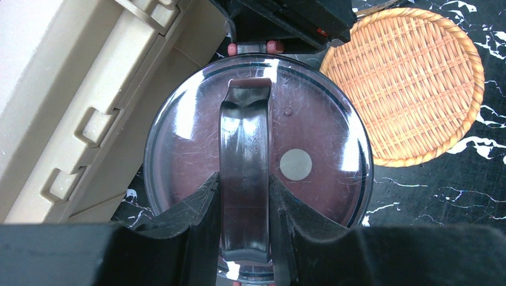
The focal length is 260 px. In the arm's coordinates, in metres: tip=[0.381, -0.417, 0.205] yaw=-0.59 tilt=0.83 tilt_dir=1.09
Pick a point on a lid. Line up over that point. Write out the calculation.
Lid: pixel (257, 110)
Spot straight below the gripper: (244, 176)
Gap right in the picture ≈ 0.010 m
Gap up in the picture ≈ 0.036 m
Picture right, in the arm's axes = (cos(yaw), sin(yaw)) = (cos(-0.59), sin(-0.59)) = (0.831, -0.556)
Picture up, in the arm's axes = (-sin(yaw), cos(yaw)) = (0.556, 0.831)
Move = gap right × picture right + gap up × picture up = 0.010 × (0.831, -0.556) + 0.036 × (0.556, 0.831) = (0.028, 0.024) m
New position = tip + move = (0.381, -0.417) + (0.028, 0.024) = (0.409, -0.393) m
Distance to move = √(0.028² + 0.024²) = 0.037 m
Lined up already (within 0.02 m)? 0.037 ≥ 0.02, so no
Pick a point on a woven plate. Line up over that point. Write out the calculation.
Woven plate: pixel (406, 68)
Spot straight below the gripper: (244, 176)
Gap right in the picture ≈ 0.168 m
Gap up in the picture ≈ 0.101 m
Picture right, in the arm's axes = (cos(yaw), sin(yaw)) = (cos(-0.59), sin(-0.59)) = (0.831, -0.556)
Picture up, in the arm's axes = (-sin(yaw), cos(yaw)) = (0.556, 0.831)
Move = gap right × picture right + gap up × picture up = 0.168 × (0.831, -0.556) + 0.101 × (0.556, 0.831) = (0.196, -0.009) m
New position = tip + move = (0.381, -0.417) + (0.196, -0.009) = (0.577, -0.426) m
Distance to move = √(0.196² + (-0.009)²) = 0.196 m
Lined up already (within 0.02 m)? 0.196 ≥ 0.02, so no
